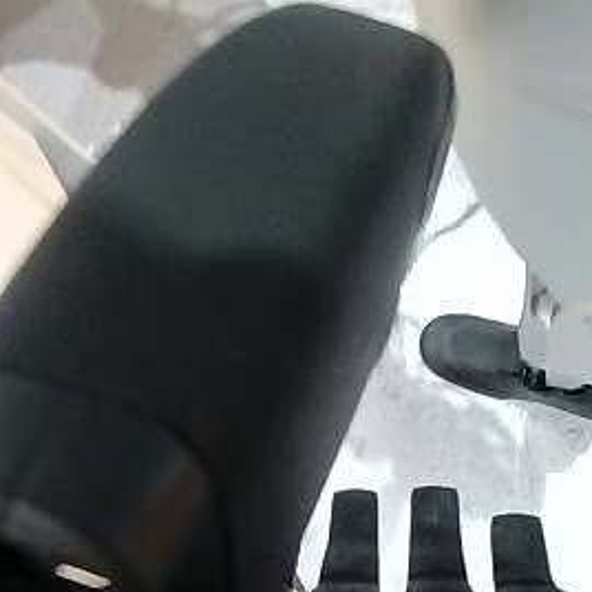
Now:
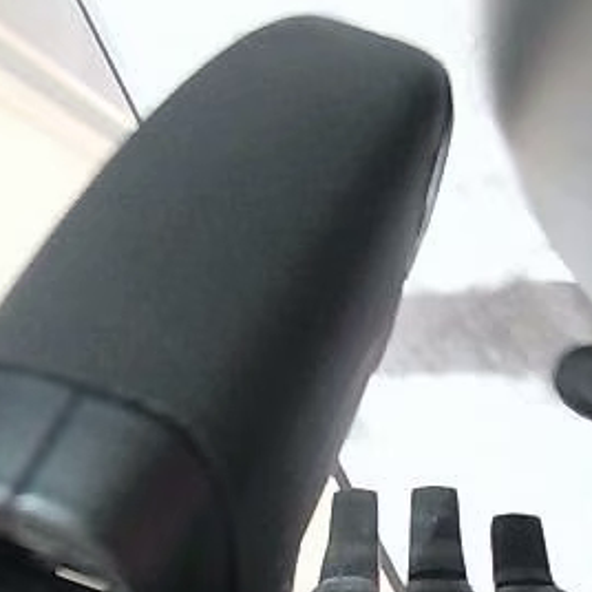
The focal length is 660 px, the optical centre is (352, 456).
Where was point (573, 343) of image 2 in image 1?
[440, 314]
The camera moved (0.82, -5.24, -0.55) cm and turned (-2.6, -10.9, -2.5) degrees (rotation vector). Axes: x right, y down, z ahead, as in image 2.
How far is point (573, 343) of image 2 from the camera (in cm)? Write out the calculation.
In image 1: (440, 314)
Lens distortion: small
Without the rotation = (440, 314) rotated by (2.6, 10.9, 2.5) degrees = (582, 282)
Parallax in y = 282 - 343 = -61 px
Pixels from centre = 282 - 456 = -174 px
Depth = (focal length * move down - pixels from centre * move ahead) / parallax = (660 * (-5.24) - (-174) * (-0.55)) / (-61) = (-3458.4 - 95.7) / (-61) = -3554.1 / (-61) = 58.3 cm
